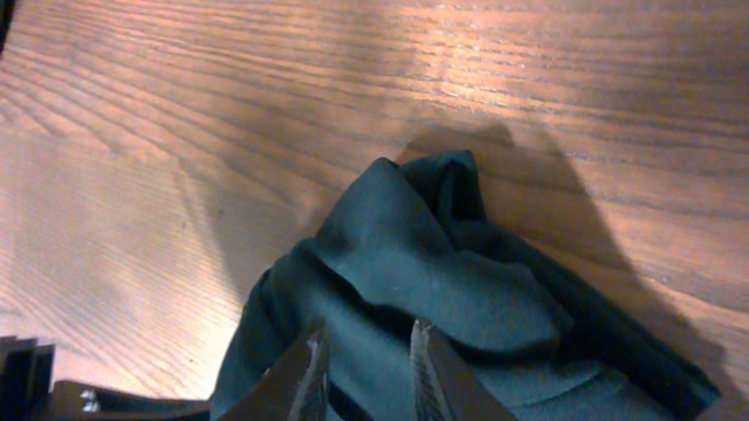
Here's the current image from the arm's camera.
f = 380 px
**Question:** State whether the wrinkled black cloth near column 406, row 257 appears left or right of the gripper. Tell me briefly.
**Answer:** Right, I think.

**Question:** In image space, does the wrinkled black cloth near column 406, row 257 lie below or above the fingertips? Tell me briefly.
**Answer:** In the photo, the wrinkled black cloth near column 406, row 257 is above the fingertips.

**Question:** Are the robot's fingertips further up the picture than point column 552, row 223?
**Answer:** No.

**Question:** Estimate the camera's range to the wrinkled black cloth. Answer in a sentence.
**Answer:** I'd say 148 millimetres.

